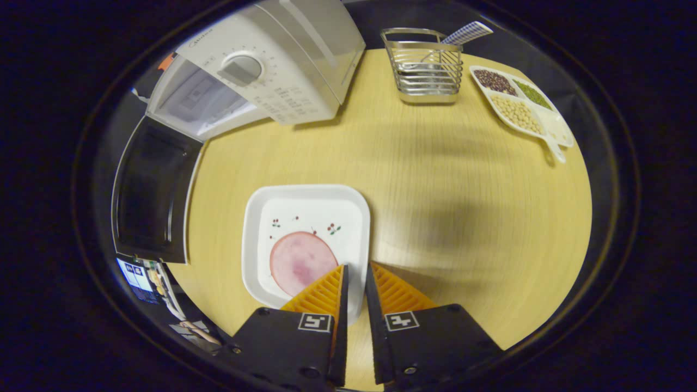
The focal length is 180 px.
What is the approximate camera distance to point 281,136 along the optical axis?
221mm

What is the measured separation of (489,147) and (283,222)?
251 millimetres

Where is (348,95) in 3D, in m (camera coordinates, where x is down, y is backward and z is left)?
(-0.169, -0.207, 0.002)

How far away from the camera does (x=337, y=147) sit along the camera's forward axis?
7.57 inches

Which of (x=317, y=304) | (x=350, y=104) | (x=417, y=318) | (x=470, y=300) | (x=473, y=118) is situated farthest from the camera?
(x=350, y=104)

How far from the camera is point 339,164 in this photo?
0.614 feet

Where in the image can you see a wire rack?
(427, 68)

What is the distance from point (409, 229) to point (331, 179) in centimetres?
9.8

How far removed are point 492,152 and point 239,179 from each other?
1.125 ft

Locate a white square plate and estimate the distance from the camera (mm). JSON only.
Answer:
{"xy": [305, 209], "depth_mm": 179}

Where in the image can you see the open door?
(152,196)

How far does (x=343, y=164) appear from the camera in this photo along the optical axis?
0.610ft

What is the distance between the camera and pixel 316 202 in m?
0.178

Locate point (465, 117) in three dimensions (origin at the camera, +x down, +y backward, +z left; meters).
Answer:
(-0.114, -0.155, -0.140)

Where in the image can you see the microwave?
(272, 65)

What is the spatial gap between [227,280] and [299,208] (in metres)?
0.197

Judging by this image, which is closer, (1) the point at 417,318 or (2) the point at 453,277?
(1) the point at 417,318

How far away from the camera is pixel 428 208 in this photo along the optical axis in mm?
150

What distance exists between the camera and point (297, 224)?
17.7 centimetres

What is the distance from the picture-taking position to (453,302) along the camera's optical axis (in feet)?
0.393

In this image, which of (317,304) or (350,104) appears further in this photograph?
(350,104)
